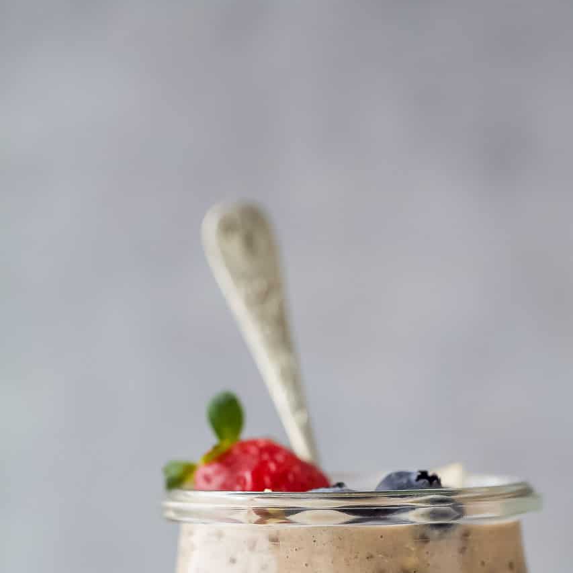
Is the red strawberry at x=243, y=459 more than 300 millimeters from where the picture was taken? Return a boolean. True
Work out how far the metal spoon is from the camera's viewpoint. Report lengths in mm. Use a full sentence. The camera is separated from the metal spoon by 468 millimeters.
For the log: distance between the metal spoon at x=260, y=309 and the red strawberry at x=243, y=459 (mm)? Use a full sentence. The Euclidean distance from the metal spoon at x=260, y=309 to the red strawberry at x=243, y=459 measures 49 millimeters.
What is the distance between the camera and the glass jar rim at x=358, y=504 (mm)? Use a full sentence. In this image, the depth of the glass jar rim at x=358, y=504 is roughly 409 millimeters.
Compute the depth of pixel x=327, y=516 in camera coordinates. Report lengths in mm. Tell me briefly. Measured from the camera, pixel x=327, y=516 is 410 millimeters away.
Estimate the camera's range to pixel x=222, y=226. Report lengths in mm. Tell me briefly. Pixel x=222, y=226 has a depth from the camera of 468 millimeters.
